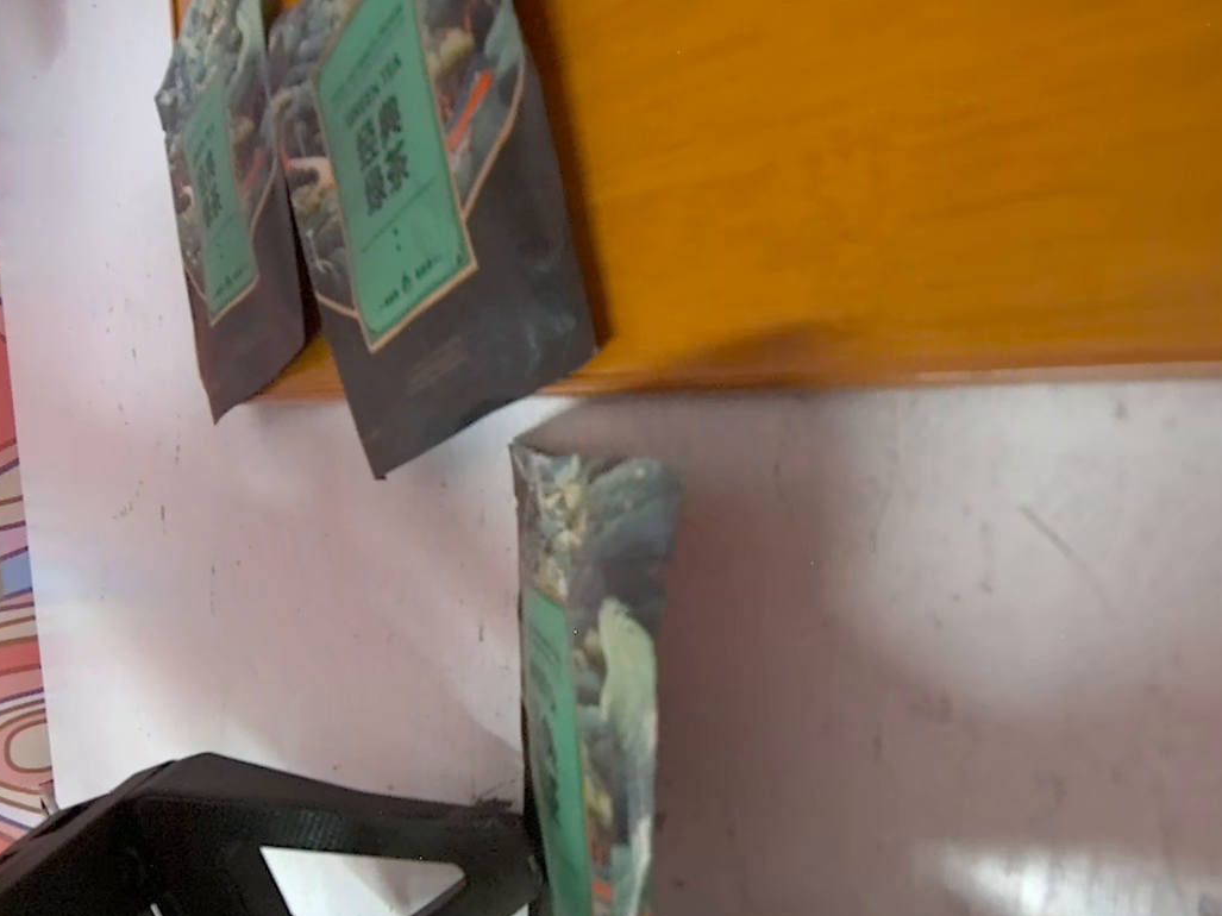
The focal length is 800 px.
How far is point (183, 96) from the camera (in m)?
0.21
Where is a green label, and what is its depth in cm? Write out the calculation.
Location: (373, 87)
Edge pixels: (354, 9), (421, 309)
Apparent size = √((421 − 354)² + (309 − 9)²) = 307 px
Actual size ≈ 5.0 cm
Distance = focal length × actual size / apparent size = 800 × 5.0 / 307 = 13.0 cm
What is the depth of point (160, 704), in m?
0.34
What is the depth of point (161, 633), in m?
0.33
